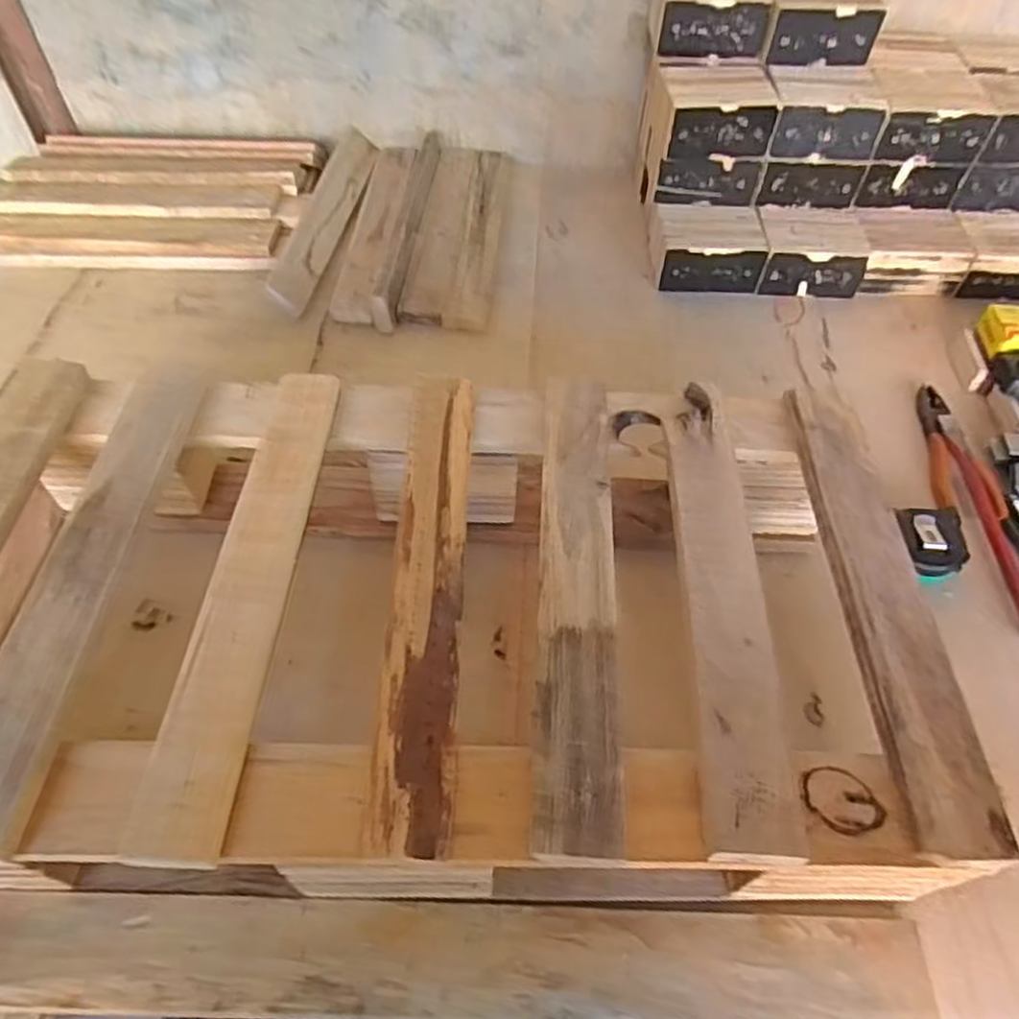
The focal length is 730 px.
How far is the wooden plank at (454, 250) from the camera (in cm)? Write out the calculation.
Opposite edges: (478, 151), (441, 327)
True span ≈ 22.4 cm
Apparent span = √((478 - 441)² + (327 - 151)²) = 180 px
Distance from the camera = focal length × true span / apparent span = 730 × 22.4 / 180 = 90.8 cm
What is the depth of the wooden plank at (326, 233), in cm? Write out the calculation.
Opposite edges: (364, 136), (279, 306)
True span ≈ 23.8 cm
Apparent span = √((364 - 279)² + (306 - 136)²) = 190 px
Distance from the camera = focal length × true span / apparent span = 730 × 23.8 / 190 = 91.4 cm
